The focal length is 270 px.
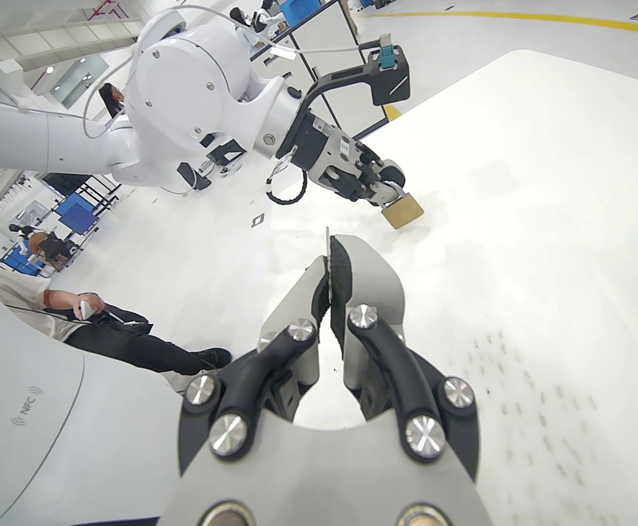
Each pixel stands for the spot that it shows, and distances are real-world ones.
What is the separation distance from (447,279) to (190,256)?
256.1cm

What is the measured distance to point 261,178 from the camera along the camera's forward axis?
8.960 ft

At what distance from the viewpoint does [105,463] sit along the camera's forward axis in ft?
0.94

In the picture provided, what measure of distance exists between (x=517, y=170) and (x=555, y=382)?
0.24 meters

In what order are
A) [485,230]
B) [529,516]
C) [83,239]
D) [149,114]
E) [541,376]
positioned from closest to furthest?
[529,516] → [541,376] → [149,114] → [485,230] → [83,239]

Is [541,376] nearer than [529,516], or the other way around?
[529,516]

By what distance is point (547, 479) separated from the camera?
0.15m

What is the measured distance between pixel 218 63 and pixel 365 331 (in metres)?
0.24

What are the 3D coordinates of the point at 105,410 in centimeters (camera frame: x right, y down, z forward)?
(-26.2, 18.2, 31.0)

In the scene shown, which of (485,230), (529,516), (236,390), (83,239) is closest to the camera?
(236,390)

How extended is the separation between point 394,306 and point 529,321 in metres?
0.19

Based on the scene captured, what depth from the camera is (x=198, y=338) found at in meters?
1.66

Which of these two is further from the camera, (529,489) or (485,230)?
(485,230)

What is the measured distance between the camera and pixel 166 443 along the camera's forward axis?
35.7 cm

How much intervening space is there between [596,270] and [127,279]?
358.7 centimetres

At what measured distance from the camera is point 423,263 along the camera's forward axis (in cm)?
30.6

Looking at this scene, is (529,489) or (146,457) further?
(146,457)

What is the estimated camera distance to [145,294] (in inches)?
95.87

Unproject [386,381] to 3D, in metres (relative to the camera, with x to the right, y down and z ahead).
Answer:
(0.019, 0.033, 0.075)

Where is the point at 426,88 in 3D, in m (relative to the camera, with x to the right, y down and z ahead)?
(0.800, -1.292, 1.908)

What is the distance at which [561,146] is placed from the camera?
295 mm

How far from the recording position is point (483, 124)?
1.294 feet

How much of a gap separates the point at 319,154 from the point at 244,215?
2261mm
